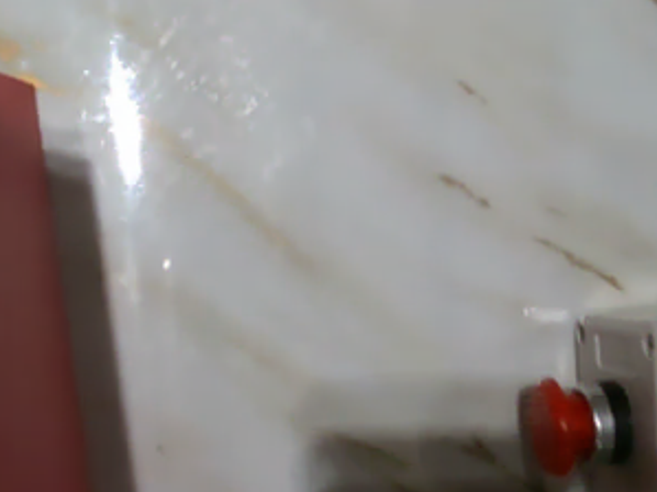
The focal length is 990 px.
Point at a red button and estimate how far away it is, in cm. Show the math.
Position in the image: (559, 420)
Opposite edges: (539, 385), (577, 462)
Span in pixels = √((577 - 539)² + (462 - 385)²) = 86 px
True span ≈ 2.8 cm
Distance = focal length · true span / span in pixels = 990 · 2.8 / 86 = 32.2 cm
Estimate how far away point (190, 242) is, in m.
0.370
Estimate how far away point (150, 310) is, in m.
0.372
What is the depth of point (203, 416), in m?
0.377
